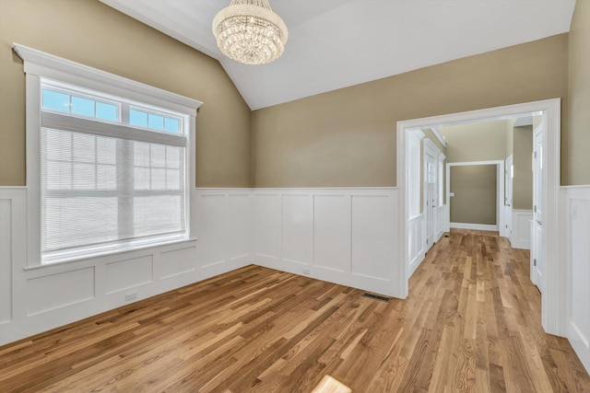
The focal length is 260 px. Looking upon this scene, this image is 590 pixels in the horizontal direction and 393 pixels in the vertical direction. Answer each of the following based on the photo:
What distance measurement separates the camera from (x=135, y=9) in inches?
117

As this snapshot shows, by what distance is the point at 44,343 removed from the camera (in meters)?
2.29

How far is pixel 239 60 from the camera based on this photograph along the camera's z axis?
2.32 meters

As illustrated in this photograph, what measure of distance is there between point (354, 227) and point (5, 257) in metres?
3.65

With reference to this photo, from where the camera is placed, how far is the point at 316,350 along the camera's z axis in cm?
222

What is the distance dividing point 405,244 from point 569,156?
5.66ft

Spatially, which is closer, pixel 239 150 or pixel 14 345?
pixel 14 345

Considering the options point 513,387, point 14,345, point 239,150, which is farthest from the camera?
point 239,150

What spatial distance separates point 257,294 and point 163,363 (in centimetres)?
147

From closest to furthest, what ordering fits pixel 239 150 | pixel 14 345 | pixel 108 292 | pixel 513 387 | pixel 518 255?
1. pixel 513 387
2. pixel 14 345
3. pixel 108 292
4. pixel 239 150
5. pixel 518 255

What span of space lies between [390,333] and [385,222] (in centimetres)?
136

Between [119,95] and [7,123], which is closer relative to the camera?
[7,123]

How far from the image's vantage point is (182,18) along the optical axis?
3158 mm

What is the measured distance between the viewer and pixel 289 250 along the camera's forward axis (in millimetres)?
4309

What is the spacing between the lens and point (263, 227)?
4641 millimetres

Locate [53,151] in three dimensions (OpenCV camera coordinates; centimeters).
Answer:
(-240, -45, 257)

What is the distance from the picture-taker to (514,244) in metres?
6.06

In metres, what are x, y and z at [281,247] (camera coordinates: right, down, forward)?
(-0.23, 0.86, 4.41)

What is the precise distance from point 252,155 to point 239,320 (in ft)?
9.66

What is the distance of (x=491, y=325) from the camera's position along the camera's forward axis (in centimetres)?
262

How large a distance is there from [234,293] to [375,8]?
374cm

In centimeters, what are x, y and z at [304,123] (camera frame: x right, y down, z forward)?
(15, -116, 414)
